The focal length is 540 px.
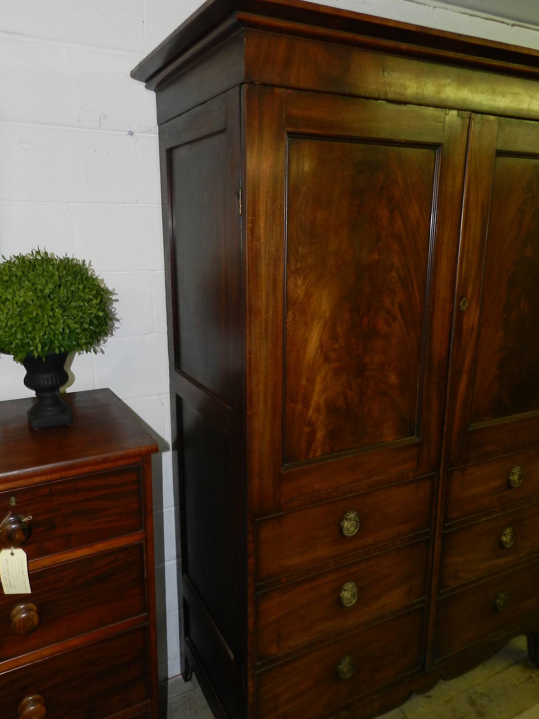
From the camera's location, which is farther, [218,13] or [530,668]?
[530,668]

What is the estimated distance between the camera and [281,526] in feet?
4.07

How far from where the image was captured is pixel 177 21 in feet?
4.76

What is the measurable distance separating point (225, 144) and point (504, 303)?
83cm

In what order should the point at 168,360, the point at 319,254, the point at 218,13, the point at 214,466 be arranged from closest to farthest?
the point at 218,13
the point at 319,254
the point at 214,466
the point at 168,360

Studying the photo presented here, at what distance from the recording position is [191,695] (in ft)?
5.75

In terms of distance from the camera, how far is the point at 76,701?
46.4 inches

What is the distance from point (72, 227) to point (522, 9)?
1.72 meters

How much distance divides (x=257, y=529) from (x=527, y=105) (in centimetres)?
121

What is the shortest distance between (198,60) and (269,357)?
66cm

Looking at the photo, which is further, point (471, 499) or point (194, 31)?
point (471, 499)

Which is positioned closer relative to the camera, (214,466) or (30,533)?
(30,533)

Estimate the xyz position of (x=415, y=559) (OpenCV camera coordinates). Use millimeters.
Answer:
(400, 548, 1475)

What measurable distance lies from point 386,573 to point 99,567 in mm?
738

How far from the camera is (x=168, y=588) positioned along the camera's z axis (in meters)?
1.77

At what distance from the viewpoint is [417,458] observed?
139 cm

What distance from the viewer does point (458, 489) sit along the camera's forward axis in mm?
1490

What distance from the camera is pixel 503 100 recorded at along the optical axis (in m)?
1.28

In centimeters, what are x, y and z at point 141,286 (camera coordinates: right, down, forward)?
(-37, -21, 155)

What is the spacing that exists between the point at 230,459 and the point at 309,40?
89cm

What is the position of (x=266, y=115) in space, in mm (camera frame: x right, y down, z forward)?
(-6, -466, 1021)

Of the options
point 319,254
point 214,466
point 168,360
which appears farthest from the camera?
point 168,360

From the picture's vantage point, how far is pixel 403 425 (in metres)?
1.36
